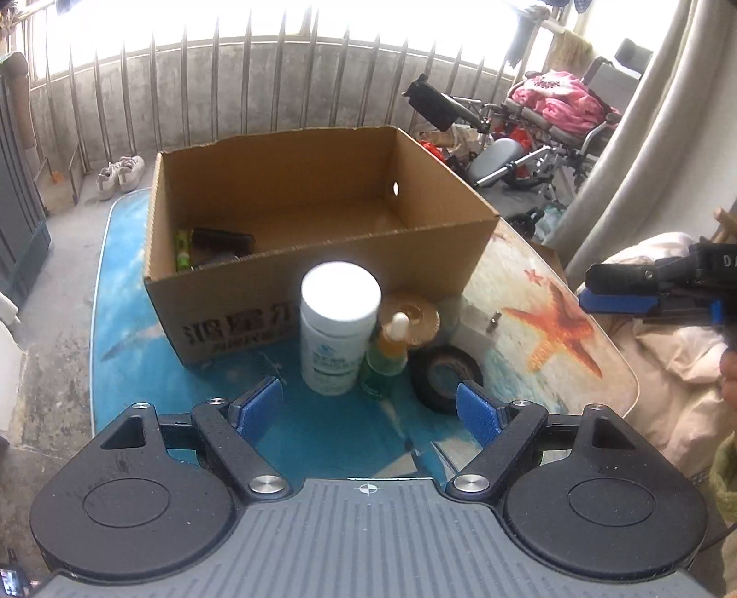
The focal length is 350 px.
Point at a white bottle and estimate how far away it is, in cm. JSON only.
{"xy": [341, 297], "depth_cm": 20.9}
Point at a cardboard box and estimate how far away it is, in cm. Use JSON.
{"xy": [364, 198], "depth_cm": 46.7}
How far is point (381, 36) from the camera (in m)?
1.22
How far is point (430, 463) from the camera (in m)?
0.25
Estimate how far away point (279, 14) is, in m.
1.03
